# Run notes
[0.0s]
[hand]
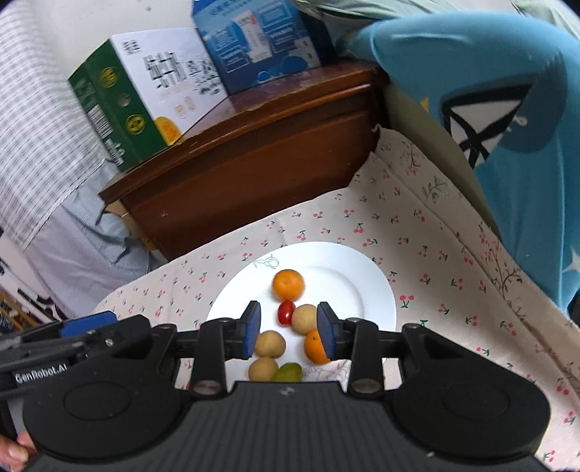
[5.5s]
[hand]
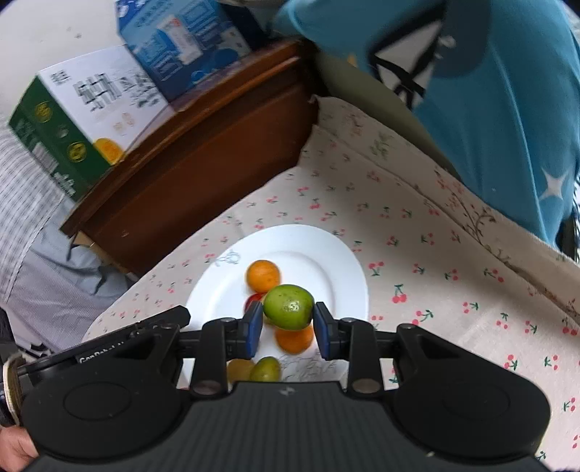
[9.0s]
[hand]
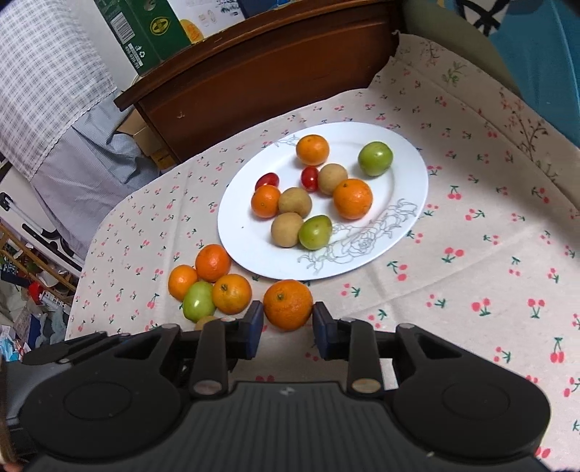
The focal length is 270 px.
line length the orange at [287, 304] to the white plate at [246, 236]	12 centimeters
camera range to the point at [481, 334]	13 centimeters
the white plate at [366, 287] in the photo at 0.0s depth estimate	26 centimeters
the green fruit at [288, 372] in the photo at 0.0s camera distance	21 centimeters
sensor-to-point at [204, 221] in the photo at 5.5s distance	43 centimeters
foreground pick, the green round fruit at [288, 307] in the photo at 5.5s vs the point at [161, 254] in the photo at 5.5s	The green round fruit at [288, 307] in the photo at 5.5s
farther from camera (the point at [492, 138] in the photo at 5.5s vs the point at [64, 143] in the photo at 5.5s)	The point at [64, 143] in the photo at 5.5s
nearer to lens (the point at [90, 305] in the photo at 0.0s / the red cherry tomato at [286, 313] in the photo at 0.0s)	The red cherry tomato at [286, 313] in the photo at 0.0s
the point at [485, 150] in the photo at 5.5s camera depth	11 centimeters
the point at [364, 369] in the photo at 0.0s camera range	7 centimeters
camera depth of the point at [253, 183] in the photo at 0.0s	41 centimeters
